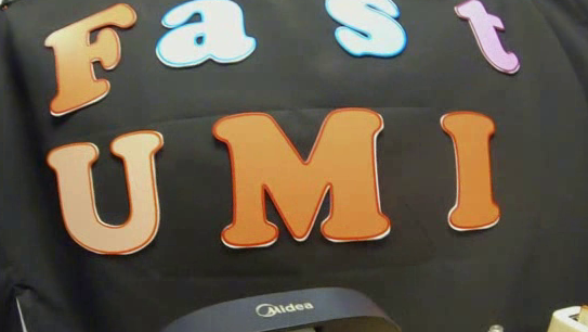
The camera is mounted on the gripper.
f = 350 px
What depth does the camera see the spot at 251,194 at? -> About 73.7 cm.
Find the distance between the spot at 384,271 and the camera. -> 73.9 cm from the camera.
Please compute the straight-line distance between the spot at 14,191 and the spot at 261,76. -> Roughly 75.4 cm.
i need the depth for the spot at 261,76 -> Approximately 79.4 cm.
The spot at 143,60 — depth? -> It's roughly 80.1 cm from the lens.
